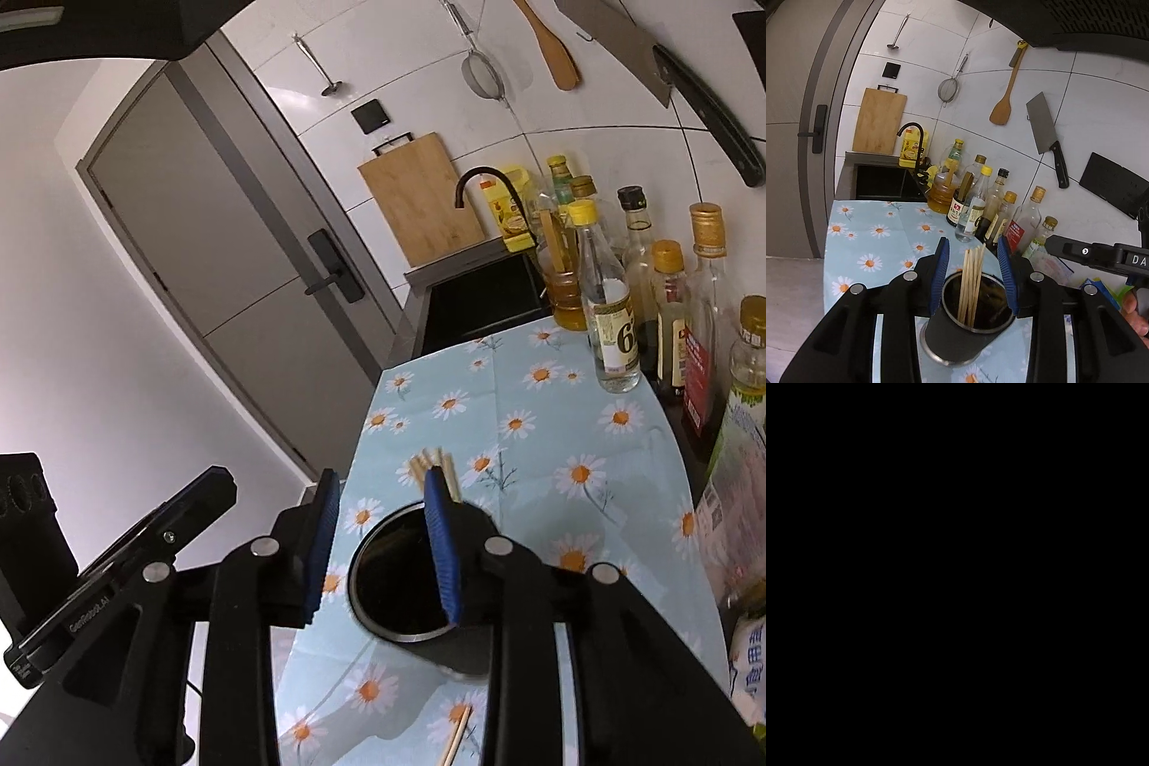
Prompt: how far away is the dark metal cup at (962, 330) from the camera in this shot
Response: approximately 158mm

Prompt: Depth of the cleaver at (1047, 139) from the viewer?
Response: approximately 442mm

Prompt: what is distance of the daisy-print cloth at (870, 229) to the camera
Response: approximately 490mm

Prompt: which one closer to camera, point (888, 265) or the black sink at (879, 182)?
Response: point (888, 265)

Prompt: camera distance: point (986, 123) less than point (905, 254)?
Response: nope

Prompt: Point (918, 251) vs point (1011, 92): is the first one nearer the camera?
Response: yep

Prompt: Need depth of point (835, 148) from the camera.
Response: approximately 870mm

